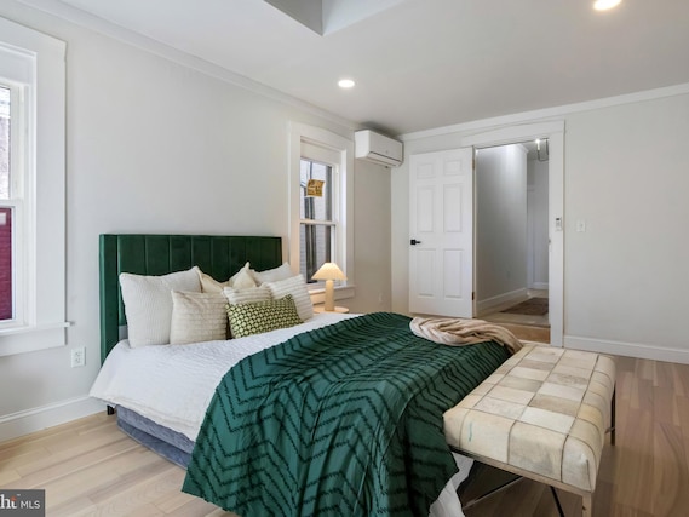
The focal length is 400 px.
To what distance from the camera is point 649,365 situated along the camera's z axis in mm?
3436

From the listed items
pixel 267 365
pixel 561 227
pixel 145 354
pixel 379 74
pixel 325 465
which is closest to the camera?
pixel 325 465

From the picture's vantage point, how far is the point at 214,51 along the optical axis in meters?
2.88

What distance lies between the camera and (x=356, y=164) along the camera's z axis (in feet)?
15.3

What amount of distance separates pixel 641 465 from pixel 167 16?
3.52 meters

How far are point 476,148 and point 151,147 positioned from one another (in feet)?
11.3

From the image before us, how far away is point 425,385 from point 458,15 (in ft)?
7.12

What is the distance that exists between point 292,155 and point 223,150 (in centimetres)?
75

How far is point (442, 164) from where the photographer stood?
4.82 metres

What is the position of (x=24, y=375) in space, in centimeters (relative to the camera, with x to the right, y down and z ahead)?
(-176, 65, 221)

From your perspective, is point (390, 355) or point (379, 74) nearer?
point (390, 355)

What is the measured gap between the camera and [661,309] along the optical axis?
3.57 metres

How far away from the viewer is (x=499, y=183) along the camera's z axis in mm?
6124

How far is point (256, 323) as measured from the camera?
2381 millimetres

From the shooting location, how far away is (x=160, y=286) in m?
2.43

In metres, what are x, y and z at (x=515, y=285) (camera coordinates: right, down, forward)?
(2.95, 0.46, 6.87)

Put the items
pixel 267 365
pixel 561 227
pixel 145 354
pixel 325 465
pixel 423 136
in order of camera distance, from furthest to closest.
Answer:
1. pixel 423 136
2. pixel 561 227
3. pixel 145 354
4. pixel 267 365
5. pixel 325 465

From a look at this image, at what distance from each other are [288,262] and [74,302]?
1.77m

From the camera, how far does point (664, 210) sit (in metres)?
3.55

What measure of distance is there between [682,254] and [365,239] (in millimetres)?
3030

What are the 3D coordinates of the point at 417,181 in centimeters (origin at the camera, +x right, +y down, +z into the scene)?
(92, -98, 503)

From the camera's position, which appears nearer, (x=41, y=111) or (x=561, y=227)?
(x=41, y=111)

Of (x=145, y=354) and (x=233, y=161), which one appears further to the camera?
(x=233, y=161)
